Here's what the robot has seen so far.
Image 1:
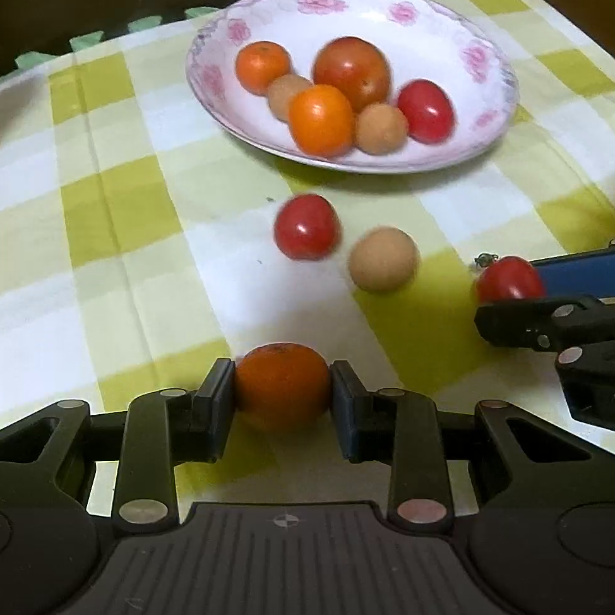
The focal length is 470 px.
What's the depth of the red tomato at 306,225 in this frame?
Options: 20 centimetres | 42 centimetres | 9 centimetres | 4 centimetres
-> 20 centimetres
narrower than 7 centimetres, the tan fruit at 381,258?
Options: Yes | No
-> Yes
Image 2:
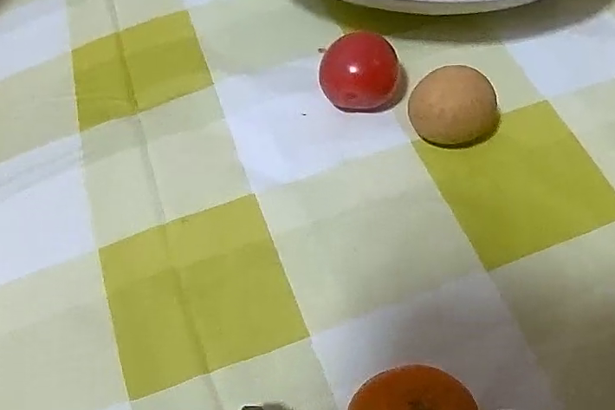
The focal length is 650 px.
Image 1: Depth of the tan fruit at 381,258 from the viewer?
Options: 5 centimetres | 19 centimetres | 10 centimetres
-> 19 centimetres
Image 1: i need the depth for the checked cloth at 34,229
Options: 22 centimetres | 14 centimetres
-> 22 centimetres
